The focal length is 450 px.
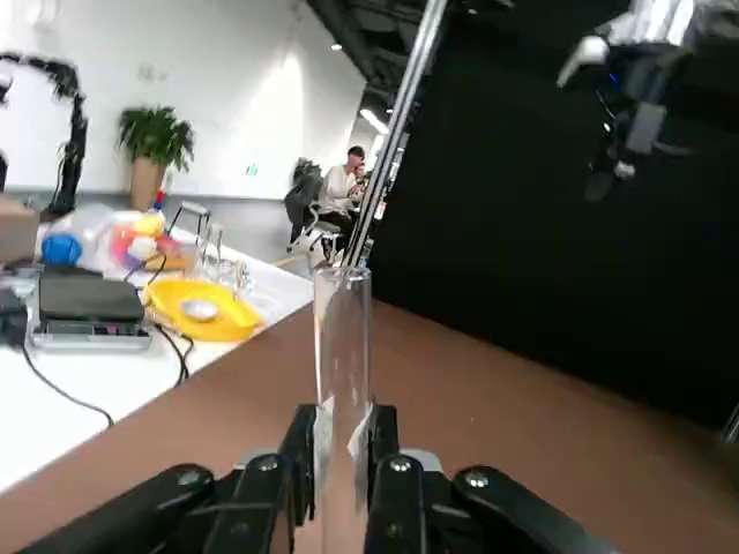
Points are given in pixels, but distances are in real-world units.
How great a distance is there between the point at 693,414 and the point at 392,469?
1.446 metres

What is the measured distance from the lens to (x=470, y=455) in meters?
0.675

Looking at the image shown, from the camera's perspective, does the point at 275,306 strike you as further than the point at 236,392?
Yes

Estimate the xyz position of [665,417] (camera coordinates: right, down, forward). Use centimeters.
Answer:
(77.9, 35.5, 117.6)

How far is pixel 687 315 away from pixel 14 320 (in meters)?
1.422

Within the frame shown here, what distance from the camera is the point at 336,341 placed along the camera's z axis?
5.52 inches

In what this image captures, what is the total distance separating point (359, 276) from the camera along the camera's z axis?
0.454 ft

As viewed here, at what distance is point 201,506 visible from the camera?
9.9 centimetres

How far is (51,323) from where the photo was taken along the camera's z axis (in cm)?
60.3

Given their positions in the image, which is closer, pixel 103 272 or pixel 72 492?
pixel 72 492

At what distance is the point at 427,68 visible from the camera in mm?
1205

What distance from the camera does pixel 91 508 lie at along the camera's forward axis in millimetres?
385

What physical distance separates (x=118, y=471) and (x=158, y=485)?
0.408 m

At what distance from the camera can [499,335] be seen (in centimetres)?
129.4

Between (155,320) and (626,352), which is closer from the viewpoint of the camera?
(155,320)

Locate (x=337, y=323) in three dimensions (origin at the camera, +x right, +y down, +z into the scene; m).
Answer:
(-0.011, 0.013, 0.140)

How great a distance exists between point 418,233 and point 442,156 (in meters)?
0.225
